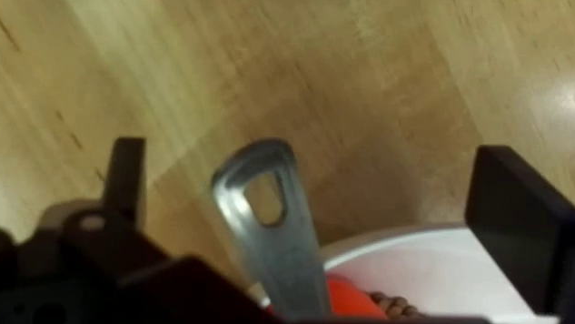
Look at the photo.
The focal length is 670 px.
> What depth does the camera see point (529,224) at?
~146 mm
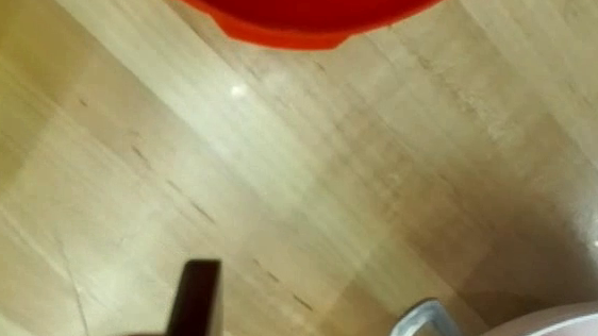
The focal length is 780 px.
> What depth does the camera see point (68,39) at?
~276 mm
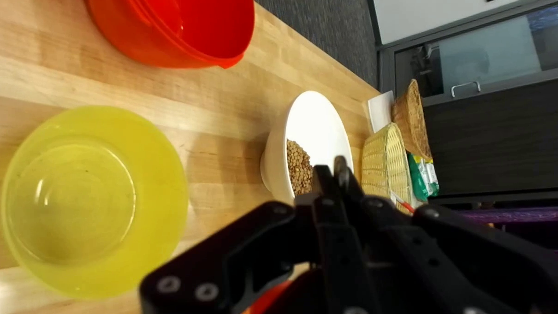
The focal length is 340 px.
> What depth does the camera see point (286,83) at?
~502 mm
